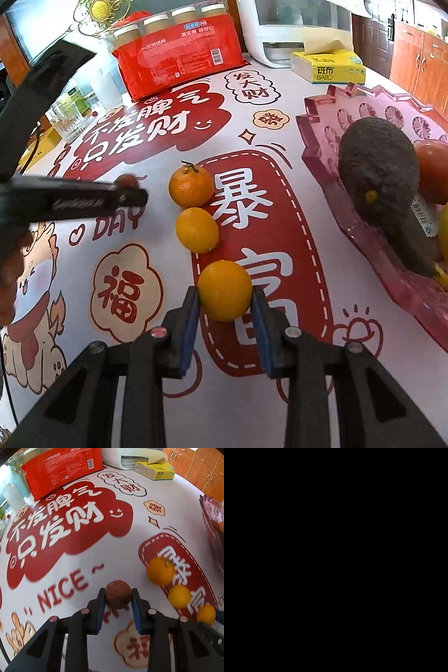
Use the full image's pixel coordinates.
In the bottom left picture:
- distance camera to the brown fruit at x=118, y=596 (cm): 10
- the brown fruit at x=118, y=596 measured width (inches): 1
